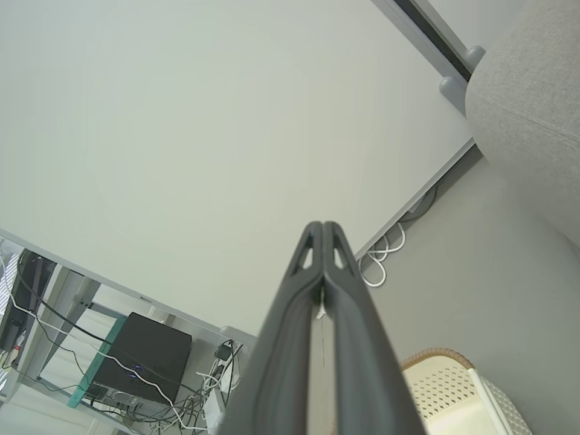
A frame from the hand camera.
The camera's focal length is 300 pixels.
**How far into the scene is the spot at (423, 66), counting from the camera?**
The spot at (423, 66) sits about 61 cm away.

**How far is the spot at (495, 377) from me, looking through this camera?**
45 cm from the camera.

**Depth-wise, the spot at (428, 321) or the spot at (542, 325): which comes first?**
Should be the spot at (542, 325).

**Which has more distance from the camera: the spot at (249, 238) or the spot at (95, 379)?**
The spot at (95, 379) is further away.

